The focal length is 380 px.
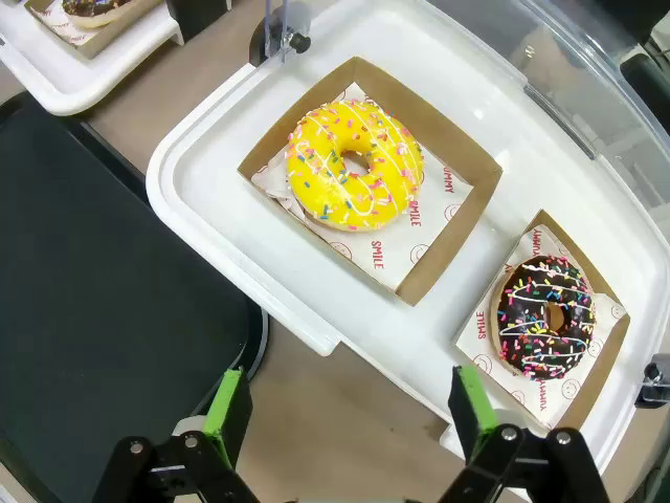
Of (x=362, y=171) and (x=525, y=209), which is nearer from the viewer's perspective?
(x=362, y=171)

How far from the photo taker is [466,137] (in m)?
0.259

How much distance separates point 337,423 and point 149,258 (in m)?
0.176

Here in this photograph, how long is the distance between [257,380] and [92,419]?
133 millimetres

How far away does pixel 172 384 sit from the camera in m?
0.234

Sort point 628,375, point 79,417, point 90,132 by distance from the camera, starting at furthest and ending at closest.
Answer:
point 628,375 → point 90,132 → point 79,417

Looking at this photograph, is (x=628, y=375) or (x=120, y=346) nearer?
(x=120, y=346)

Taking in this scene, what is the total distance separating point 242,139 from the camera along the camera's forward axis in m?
0.261

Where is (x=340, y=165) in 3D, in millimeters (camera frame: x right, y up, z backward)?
(3, 60, -235)

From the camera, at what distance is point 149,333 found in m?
0.237

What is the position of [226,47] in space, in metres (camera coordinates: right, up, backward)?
(-0.094, 0.183, -0.283)

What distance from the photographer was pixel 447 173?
11.04 inches

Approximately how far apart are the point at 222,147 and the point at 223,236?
66mm

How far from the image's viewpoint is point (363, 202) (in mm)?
234

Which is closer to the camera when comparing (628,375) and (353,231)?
(353,231)

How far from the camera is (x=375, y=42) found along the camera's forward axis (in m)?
0.297

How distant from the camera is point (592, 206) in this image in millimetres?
307

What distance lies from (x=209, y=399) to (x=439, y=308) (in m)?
0.173

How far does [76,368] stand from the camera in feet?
0.738

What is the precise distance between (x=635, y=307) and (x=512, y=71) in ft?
0.873

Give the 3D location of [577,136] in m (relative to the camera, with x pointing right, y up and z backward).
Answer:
(0.230, 0.117, -0.295)

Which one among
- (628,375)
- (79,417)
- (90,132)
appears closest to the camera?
(79,417)

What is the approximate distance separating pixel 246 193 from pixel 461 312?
0.582 ft
